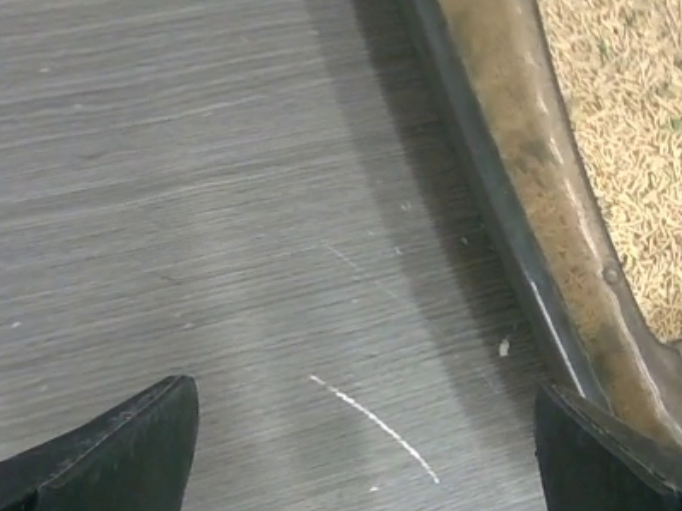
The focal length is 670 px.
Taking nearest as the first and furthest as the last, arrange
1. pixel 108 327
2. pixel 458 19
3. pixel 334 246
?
pixel 458 19
pixel 108 327
pixel 334 246

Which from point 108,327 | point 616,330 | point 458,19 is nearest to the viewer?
point 616,330

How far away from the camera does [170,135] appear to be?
0.32m

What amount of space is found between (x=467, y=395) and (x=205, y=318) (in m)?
0.13

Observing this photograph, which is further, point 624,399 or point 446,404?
point 446,404

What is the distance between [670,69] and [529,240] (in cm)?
15.4

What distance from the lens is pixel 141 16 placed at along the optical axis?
32.9cm

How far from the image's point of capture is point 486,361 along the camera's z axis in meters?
0.32

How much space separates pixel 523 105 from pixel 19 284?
0.729ft

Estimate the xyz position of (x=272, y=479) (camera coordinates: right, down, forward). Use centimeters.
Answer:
(-3.0, 10.0, 29.1)

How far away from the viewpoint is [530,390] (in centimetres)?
31.8

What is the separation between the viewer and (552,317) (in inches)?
10.21

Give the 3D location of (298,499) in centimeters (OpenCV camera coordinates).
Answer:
(-1.9, 10.9, 29.1)

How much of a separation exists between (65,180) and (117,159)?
0.079ft

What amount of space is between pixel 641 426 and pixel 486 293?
104 millimetres

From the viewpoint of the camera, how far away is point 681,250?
32.2 centimetres

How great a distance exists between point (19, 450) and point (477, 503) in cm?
20.3

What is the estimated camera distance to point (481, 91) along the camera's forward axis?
26.9cm

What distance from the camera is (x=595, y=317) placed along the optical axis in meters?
0.25

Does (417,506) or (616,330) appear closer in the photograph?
(616,330)

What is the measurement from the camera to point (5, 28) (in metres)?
0.32

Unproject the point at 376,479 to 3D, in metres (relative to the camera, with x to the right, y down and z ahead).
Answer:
(0.016, 0.102, 0.298)
